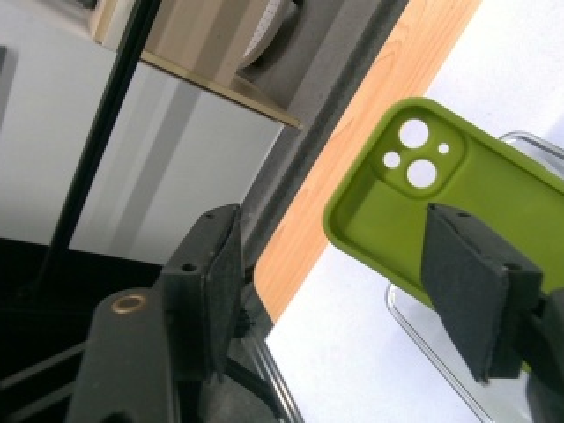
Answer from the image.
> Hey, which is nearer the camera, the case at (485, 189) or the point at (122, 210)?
The case at (485, 189)
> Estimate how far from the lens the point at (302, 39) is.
1.56 meters
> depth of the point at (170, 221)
1.43 meters
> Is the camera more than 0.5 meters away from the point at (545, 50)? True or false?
False
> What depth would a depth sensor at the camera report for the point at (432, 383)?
0.23 meters
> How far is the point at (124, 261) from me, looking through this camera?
1.16 meters
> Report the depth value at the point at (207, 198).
1.45 meters
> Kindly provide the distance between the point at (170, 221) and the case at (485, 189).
1.36 meters
